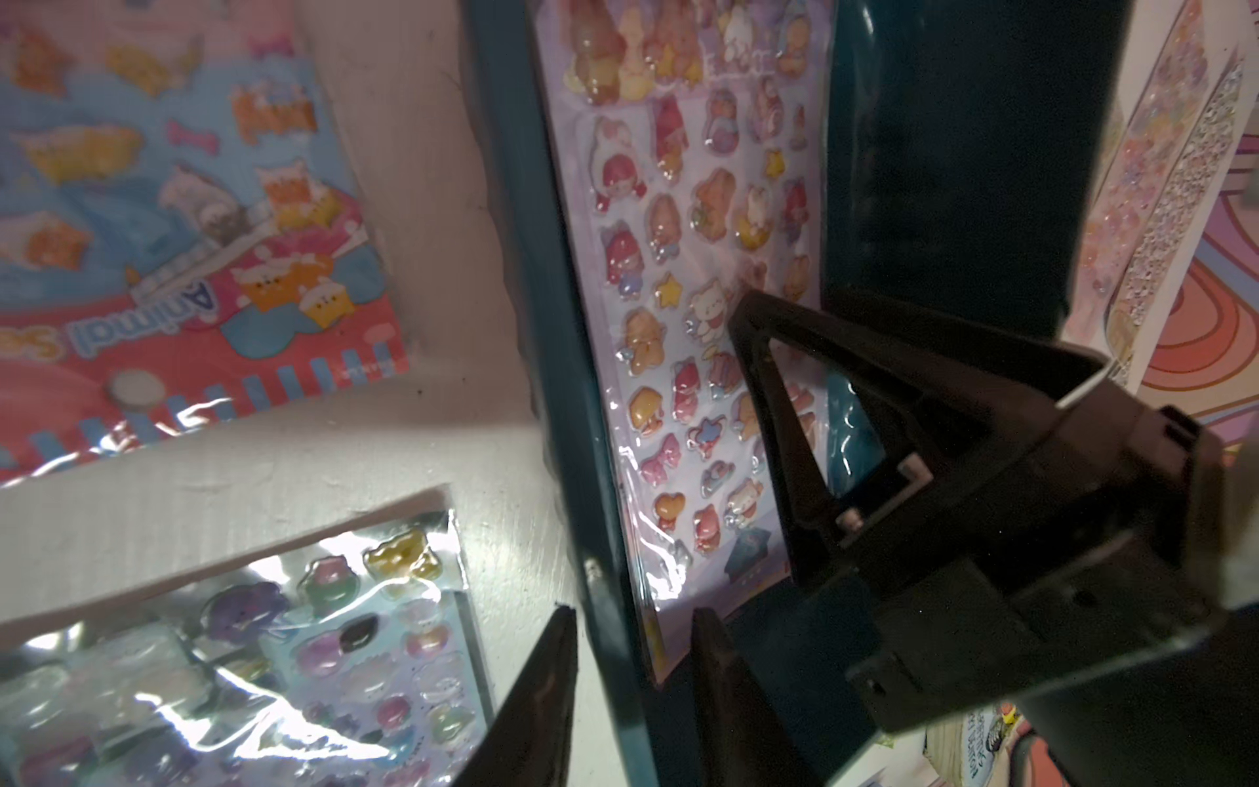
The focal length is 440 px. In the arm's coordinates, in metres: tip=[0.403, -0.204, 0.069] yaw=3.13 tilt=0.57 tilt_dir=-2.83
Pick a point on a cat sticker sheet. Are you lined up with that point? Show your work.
Cat sticker sheet: at (194, 302)
Going straight down, the gripper lands at: (544, 512)
Gap right in the picture ≈ -0.068 m
Gap up in the picture ≈ 0.066 m
Picture right, in the arm's axes = (cos(yaw), sin(yaw)) = (cos(3.13), sin(3.13)) = (-1.000, 0.012)
Picture up, in the arm's axes = (-sin(yaw), cos(yaw)) = (-0.012, -1.000)
Move = gap right × picture right + gap up × picture up = -0.068 × (-1.000, 0.012) + 0.066 × (-0.012, -1.000) = (0.067, -0.067) m
Target = tip + move = (0.403, -0.204) + (0.067, -0.067) = (0.470, -0.271) m
Length of the move = √(0.067² + (-0.067)²) = 0.095 m
Lined up (within 0.02 m)? 0.095 ≥ 0.02, so no
